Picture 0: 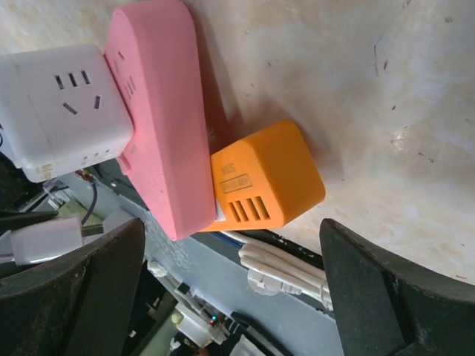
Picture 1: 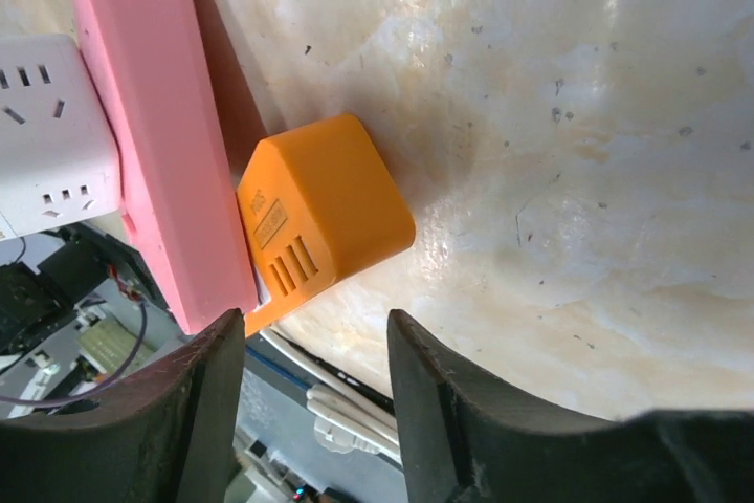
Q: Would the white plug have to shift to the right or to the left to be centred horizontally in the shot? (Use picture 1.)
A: right
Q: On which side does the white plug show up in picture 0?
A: left
